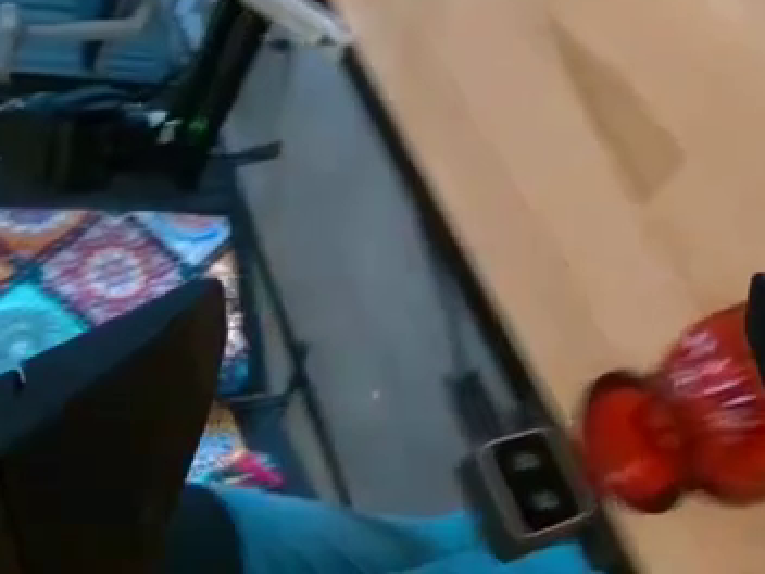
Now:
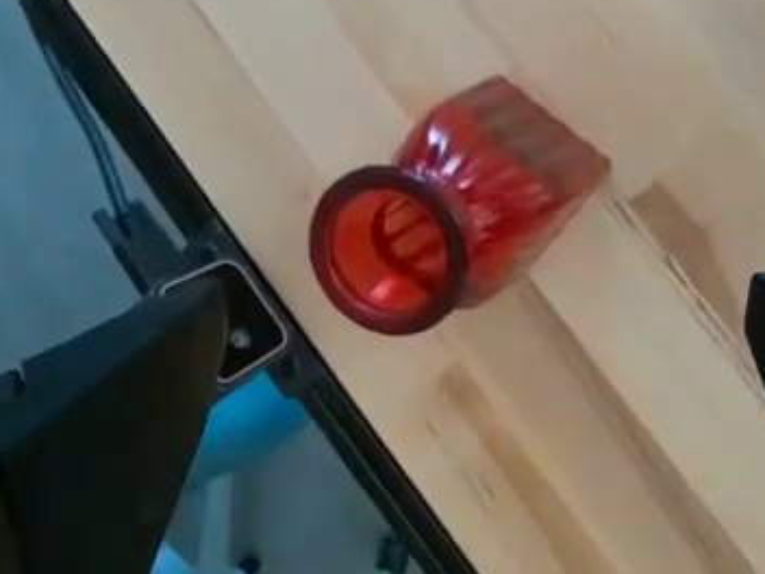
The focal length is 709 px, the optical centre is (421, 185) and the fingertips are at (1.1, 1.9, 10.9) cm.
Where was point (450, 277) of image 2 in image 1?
[687, 471]
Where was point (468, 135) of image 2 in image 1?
[736, 345]
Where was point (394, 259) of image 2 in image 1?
[651, 449]
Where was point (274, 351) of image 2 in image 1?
[574, 519]
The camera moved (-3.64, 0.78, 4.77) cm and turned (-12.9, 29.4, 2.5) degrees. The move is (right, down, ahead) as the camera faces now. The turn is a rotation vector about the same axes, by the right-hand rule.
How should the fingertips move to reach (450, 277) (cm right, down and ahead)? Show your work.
In image 1: (687, 471)
Lens distortion: small
Without the rotation = (687, 471) rotated by (12.9, -29.4, -2.5) degrees = (313, 283)
Shift in x = 313 - 450 = -137 px
Pixels from centre = 313 - 421 = -108 px
Depth = (focal length · move right - pixels from centre · move ahead) / shift = (709 · (-3.64) - (-108) · 4.77) / (-137) = (-2580.76 - (-515.16)) / (-137) = -2065.6 / (-137) = 15.1 cm
Right of the camera = (x - centre x) · depth / focal length = (450 - 421) · 15.1 / 709 = 0.6 cm
Down from the camera = (y - centre y) · depth / focal length = (277 - 185) · 15.1 / 709 = 2.0 cm
Offset = (right, down, depth) - fingertips = (0.6, 2.0, 15.1) - (1.1, 1.9, 10.9) = (-0.5, 0.1, 4.2) cm
Would closing now pinch that exact spot? no
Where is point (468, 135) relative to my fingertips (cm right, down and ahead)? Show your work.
In image 1: (736, 345)
Lens distortion: small
Without the rotation = (736, 345) rotated by (12.9, -29.4, -2.5) degrees = (352, 168)
Shift in x = 352 - 468 = -116 px
Pixels from centre = 352 - 421 = -69 px
Depth = (focal length · move right - pixels from centre · move ahead) / shift = (709 · (-3.64) - (-69) · 4.77) / (-116) = (-2580.76 - (-329.13)) / (-116) = -2251.63 / (-116) = 19.4 cm
Right of the camera = (x - centre x) · depth / focal length = (468 - 421) · 19.4 / 709 = 1.3 cm
Down from the camera = (y - centre y) · depth / focal length = (135 - 185) · 19.4 / 709 = -1.4 cm
Offset = (right, down, depth) - fingertips = (1.3, -1.4, 19.4) - (1.1, 1.9, 10.9) = (0.2, -3.3, 8.5) cm
Would closing now pinch that exact spot? no
